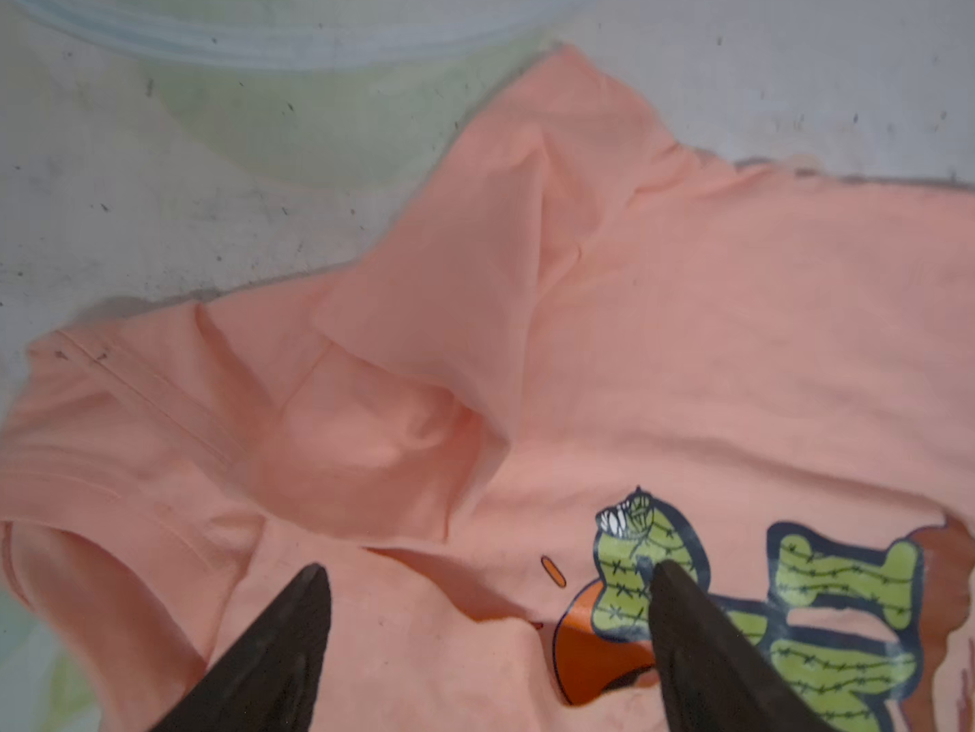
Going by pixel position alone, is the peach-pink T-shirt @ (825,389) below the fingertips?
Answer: No.
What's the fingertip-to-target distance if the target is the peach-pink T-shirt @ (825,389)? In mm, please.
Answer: My estimate: 196mm.
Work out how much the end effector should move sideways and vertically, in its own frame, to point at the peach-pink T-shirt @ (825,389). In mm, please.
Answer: The gripper should go 156mm right and 30mm down.
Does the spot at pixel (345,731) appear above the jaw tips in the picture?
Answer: No.
